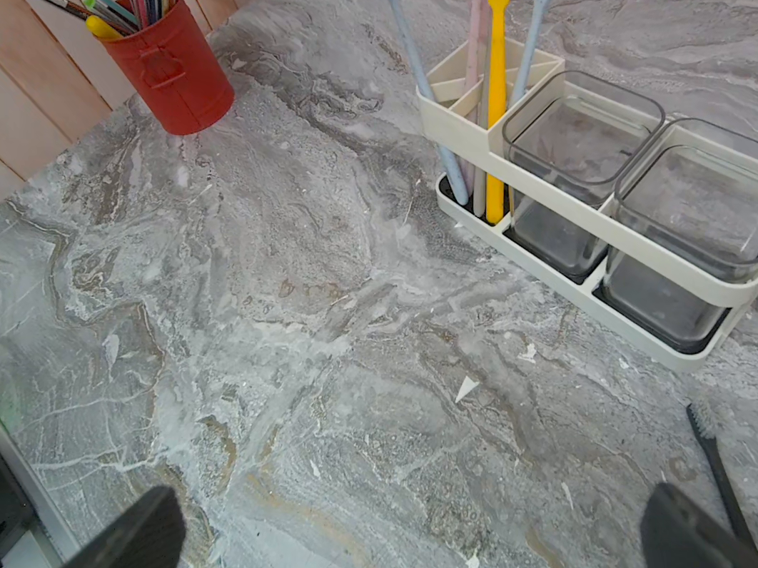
lateral correction for the black toothbrush at pixel <713, 464> = right
the yellow toothbrush at pixel <497, 78> up/down offset (gripper frame) (metres; positive means up) = 0.04
Gripper-view vertical move to the pink toothbrush at pixel <473, 36> = up
gripper lateral delta to the pink toothbrush at pixel <473, 36> (metres; positive means left) = -0.03
axial distance tip to the toothbrush holder at pixel <451, 120> (metres) = 0.26
the toothbrush holder at pixel <451, 120> left/right from fingers (metres; use signs: + is left) = -0.02
